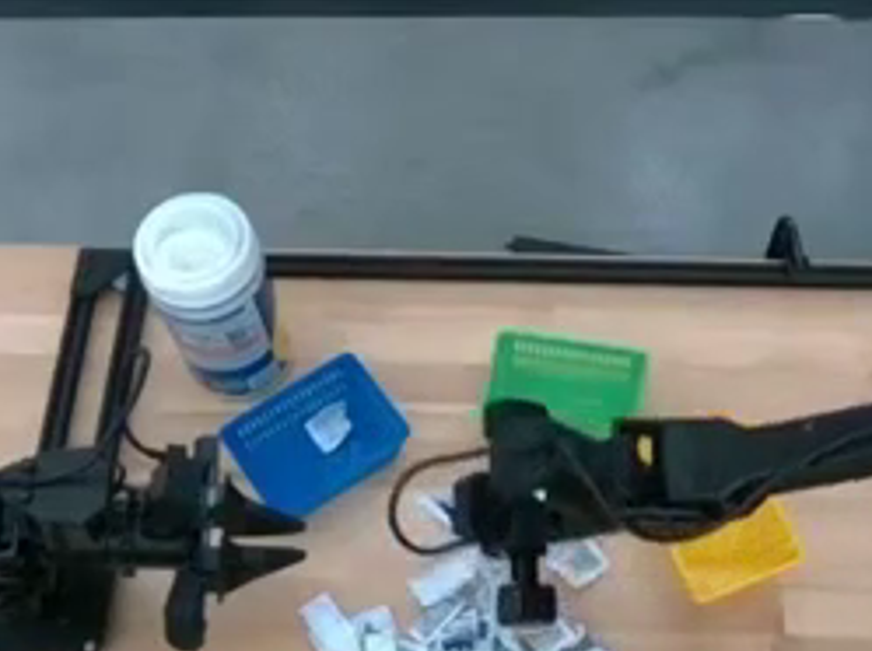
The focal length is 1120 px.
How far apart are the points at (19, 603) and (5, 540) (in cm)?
11.0
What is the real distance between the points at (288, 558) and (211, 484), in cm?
9.6
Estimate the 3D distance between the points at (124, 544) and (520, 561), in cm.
31.5
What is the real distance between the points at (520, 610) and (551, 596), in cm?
4.0
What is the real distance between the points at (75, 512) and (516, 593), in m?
0.335
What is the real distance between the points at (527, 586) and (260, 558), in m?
0.220
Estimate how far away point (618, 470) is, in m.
0.800
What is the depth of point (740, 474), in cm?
76.1
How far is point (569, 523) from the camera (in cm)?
85.5
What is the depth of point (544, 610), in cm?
90.3
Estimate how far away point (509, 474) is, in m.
0.792
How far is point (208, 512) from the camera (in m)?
0.938
